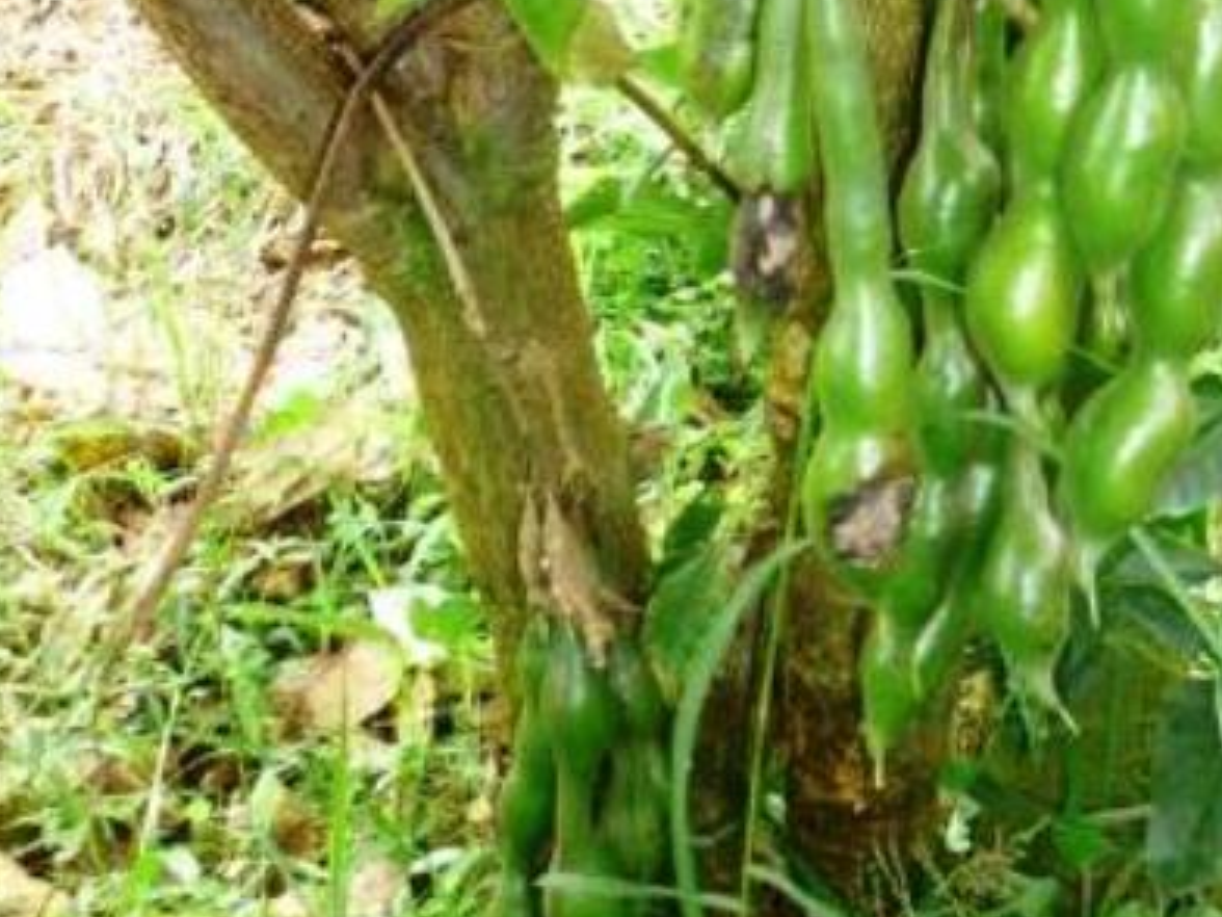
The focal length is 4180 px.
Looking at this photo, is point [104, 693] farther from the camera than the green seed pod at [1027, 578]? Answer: yep
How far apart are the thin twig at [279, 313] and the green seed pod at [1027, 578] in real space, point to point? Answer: about 0.3 m
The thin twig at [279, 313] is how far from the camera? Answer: about 1.5 m
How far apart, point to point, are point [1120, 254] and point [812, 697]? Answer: about 0.5 m
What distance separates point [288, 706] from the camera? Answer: about 2.2 m
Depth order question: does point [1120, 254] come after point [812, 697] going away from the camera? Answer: nope
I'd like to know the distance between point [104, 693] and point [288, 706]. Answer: about 0.1 m
